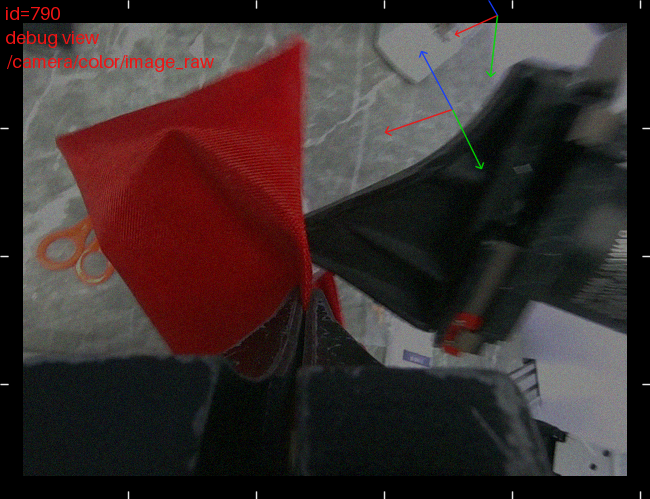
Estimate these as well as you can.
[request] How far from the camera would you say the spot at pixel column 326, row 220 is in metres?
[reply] 0.164 m
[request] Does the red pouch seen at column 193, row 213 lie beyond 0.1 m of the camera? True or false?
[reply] True
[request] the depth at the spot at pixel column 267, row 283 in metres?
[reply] 0.151 m
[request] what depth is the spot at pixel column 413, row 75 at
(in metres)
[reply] 0.523 m
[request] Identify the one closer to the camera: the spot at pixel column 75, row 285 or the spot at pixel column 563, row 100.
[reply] The spot at pixel column 563, row 100
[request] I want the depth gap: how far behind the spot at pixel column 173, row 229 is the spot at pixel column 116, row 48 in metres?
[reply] 0.140 m
